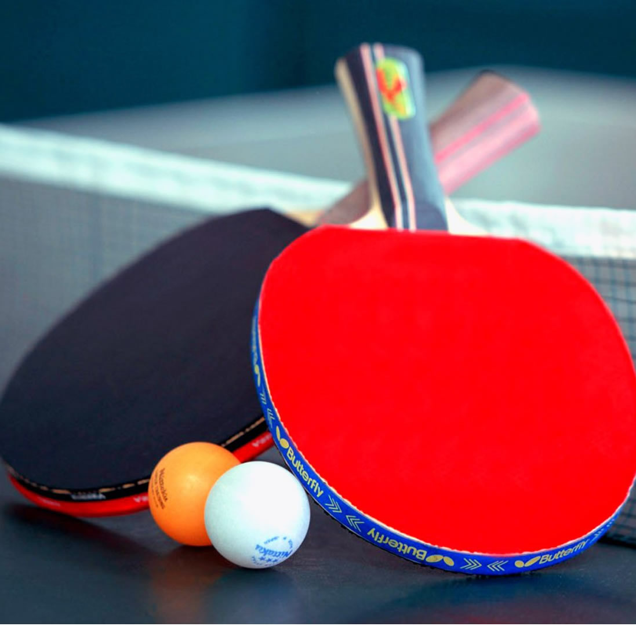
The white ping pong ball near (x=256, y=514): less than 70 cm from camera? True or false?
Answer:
true
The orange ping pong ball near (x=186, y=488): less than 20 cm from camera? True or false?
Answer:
false
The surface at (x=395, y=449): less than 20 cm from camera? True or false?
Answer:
false
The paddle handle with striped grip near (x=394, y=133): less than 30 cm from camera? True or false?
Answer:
false
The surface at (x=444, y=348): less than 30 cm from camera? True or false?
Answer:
false
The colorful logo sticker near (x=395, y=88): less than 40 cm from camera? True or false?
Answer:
false
